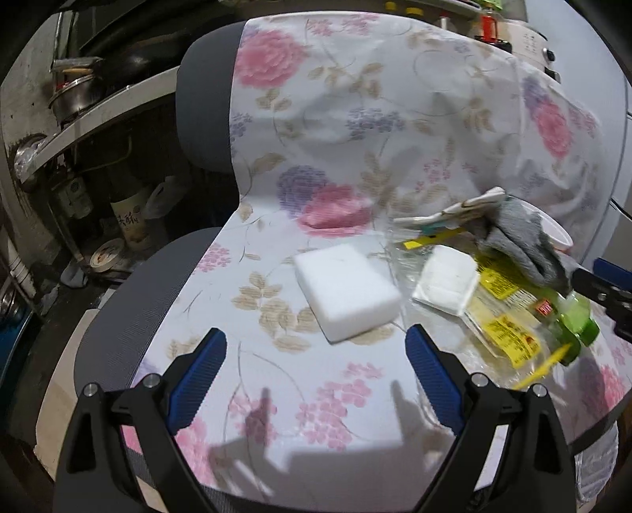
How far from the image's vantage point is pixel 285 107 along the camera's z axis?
27.7 centimetres

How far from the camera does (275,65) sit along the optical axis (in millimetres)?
251

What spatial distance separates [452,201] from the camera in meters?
0.334

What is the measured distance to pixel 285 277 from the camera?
0.276 meters

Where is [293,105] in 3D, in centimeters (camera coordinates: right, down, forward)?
(-2.9, -21.5, 27.4)

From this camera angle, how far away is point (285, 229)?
0.354m

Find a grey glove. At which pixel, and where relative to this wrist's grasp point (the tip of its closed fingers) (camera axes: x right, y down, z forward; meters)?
(521, 241), offset (0.208, -0.060, 0.048)

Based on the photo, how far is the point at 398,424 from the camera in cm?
13.9

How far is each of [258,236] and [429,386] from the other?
0.987 feet

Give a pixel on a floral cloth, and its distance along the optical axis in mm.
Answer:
(356, 118), 272 mm

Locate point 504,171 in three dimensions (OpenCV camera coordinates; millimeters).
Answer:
(303, -153, 279)

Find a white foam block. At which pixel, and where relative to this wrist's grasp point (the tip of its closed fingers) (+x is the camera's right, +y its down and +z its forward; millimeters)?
[348, 292], offset (28, -12, 75)

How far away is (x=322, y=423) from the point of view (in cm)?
14.7

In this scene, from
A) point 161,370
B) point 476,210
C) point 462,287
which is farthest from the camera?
point 476,210

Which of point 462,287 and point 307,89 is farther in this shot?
point 307,89

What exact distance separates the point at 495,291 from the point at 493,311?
28 mm

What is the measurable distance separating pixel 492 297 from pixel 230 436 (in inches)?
10.31

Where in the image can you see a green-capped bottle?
(569, 320)

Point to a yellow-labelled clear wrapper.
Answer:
(506, 332)

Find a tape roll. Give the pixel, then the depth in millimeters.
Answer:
(107, 259), 824 millimeters

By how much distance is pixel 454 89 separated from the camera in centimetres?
22.6

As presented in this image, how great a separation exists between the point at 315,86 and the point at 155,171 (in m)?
0.884

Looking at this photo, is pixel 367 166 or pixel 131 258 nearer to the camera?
pixel 367 166
